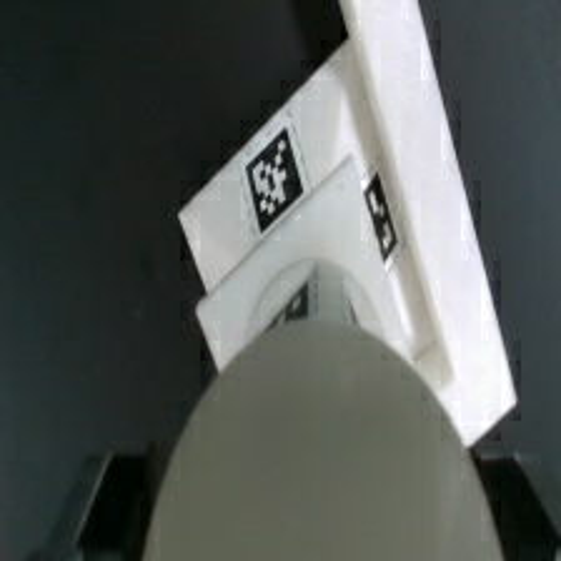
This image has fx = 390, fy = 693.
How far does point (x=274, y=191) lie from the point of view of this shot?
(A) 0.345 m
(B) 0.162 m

(B) 0.162 m

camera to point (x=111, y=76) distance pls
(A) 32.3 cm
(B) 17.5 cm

(B) 17.5 cm

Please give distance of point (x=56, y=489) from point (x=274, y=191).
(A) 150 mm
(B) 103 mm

(A) 150 mm

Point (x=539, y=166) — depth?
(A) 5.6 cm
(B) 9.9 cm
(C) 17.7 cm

(C) 17.7 cm

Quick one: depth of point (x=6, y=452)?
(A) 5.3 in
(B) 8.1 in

(B) 8.1 in

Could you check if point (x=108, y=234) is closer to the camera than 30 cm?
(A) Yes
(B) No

(A) Yes

